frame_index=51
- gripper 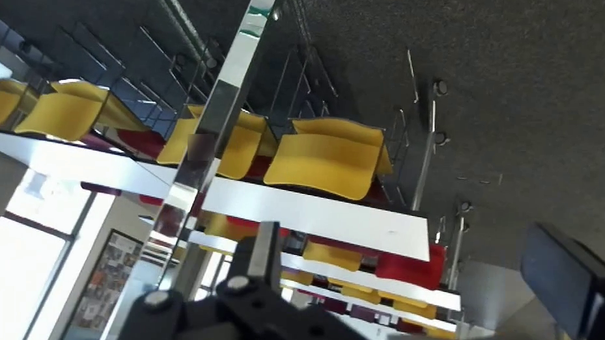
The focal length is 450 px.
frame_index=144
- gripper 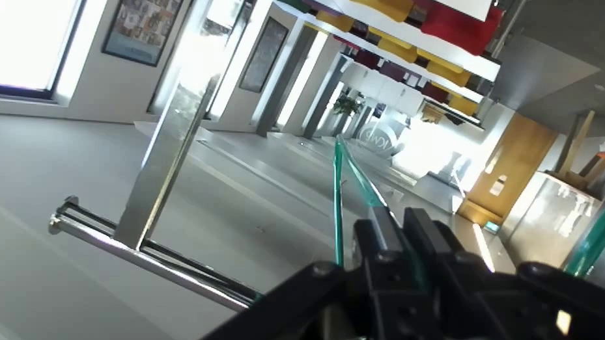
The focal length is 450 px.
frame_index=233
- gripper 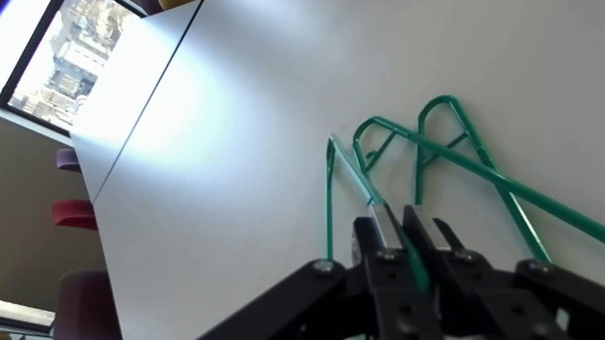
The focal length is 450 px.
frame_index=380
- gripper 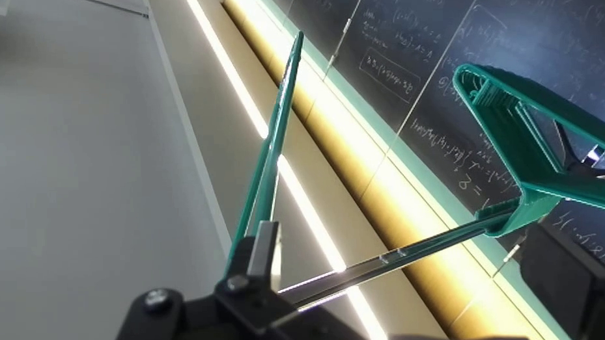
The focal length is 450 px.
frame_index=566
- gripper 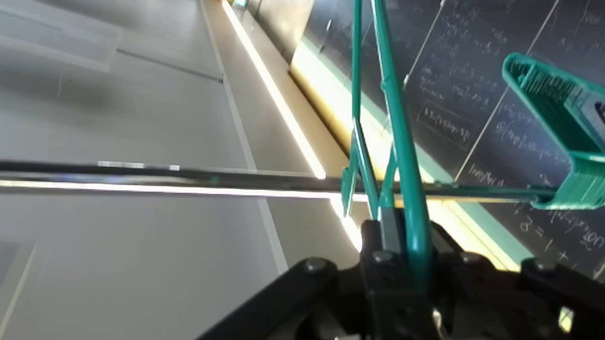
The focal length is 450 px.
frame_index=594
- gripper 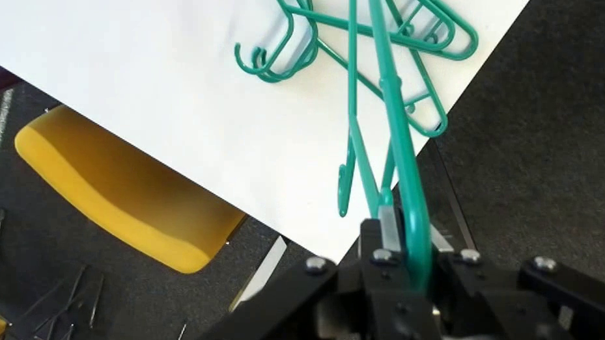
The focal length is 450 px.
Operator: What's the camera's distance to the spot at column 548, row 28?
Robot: Around 4.0ft
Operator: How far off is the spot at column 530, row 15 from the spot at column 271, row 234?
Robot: Around 3.8ft
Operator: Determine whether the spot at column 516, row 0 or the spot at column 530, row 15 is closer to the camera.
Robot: The spot at column 516, row 0
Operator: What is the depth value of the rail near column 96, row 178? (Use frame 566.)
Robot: Around 1.1ft
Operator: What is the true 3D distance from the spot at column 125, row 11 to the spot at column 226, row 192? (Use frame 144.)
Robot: Around 6.9ft
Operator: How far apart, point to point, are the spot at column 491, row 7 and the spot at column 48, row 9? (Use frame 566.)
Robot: Around 15.2ft
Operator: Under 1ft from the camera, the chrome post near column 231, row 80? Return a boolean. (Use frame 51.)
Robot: False
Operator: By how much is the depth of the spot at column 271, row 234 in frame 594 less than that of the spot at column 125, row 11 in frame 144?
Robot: 9.3ft
